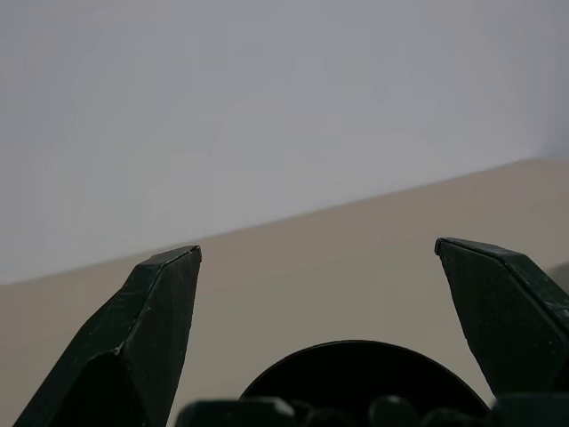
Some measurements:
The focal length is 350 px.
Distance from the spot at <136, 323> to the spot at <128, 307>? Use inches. 0.2in
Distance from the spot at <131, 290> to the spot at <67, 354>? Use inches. 0.6in
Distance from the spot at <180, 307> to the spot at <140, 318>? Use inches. 0.9in
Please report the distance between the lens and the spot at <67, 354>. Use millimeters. 58mm
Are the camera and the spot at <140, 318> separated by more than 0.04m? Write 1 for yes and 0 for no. 1
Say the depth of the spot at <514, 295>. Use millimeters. 69mm
